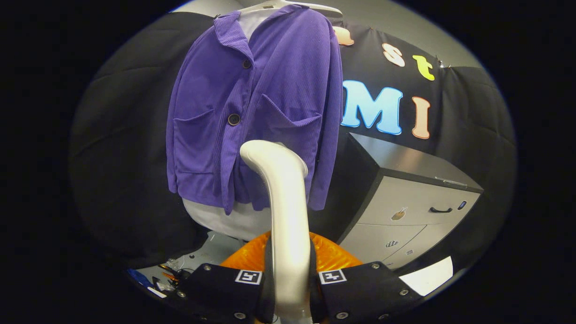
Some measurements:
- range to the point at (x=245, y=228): 317mm
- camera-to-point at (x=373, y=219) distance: 290mm
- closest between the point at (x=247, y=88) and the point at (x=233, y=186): The point at (x=247, y=88)
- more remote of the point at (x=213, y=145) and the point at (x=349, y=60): The point at (x=349, y=60)
